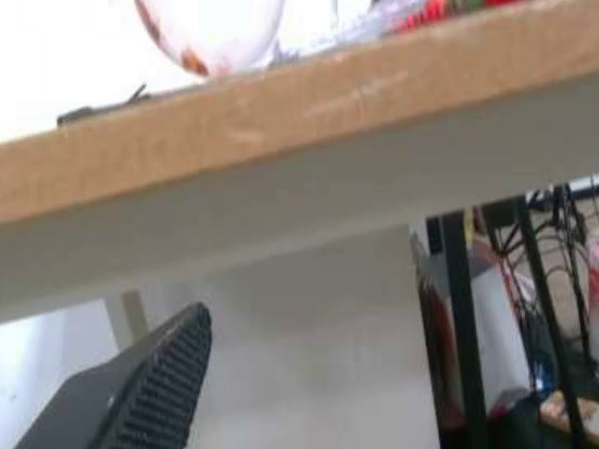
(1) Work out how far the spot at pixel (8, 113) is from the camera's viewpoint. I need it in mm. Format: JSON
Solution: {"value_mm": 902}
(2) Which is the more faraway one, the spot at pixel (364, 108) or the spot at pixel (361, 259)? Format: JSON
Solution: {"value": "spot at pixel (361, 259)"}
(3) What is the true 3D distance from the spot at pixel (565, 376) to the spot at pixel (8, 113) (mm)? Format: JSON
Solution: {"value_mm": 1040}
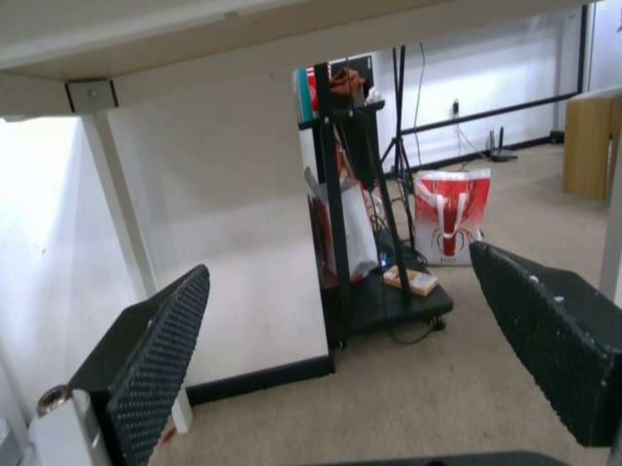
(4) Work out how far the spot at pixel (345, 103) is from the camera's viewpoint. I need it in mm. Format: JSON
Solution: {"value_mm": 937}
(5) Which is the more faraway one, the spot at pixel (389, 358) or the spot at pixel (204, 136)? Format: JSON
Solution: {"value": "spot at pixel (389, 358)"}
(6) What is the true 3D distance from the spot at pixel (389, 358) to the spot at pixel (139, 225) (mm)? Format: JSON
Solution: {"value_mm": 775}
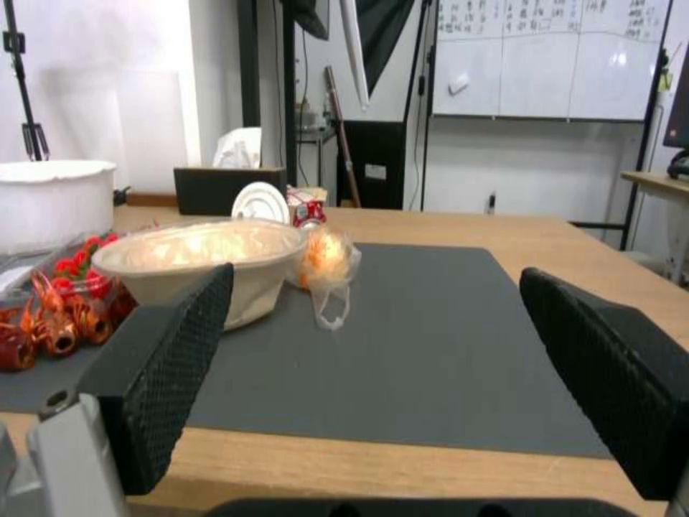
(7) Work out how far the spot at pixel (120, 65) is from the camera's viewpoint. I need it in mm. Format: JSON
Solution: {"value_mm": 797}
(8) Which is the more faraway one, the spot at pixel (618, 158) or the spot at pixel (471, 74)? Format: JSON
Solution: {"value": "spot at pixel (618, 158)"}
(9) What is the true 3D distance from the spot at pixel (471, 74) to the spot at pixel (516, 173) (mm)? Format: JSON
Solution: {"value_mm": 835}
